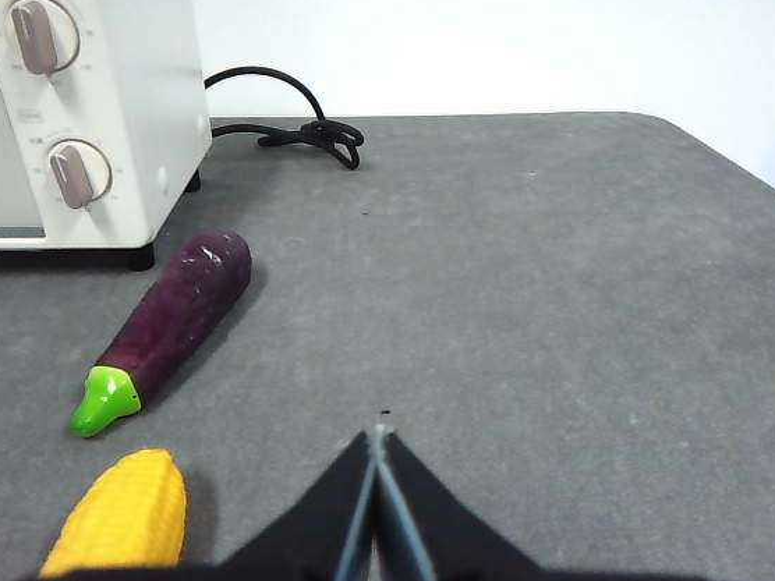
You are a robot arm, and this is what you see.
A robot must reject the incorrect claim about distance to the camera. Which does it reject: the eggplant is nearer or the corn is nearer?
The eggplant is nearer

In an upside-down mirrored copy of this picture, flipped only top to bottom, which half holds the eggplant: right or left?
Left

If a hook dragged the corn horizontally until it reached the nearer side edge of the picture, would it move right or left?
Left

To get rid of the eggplant with a single half-width crop, which side should I cut away, right or left?
Left

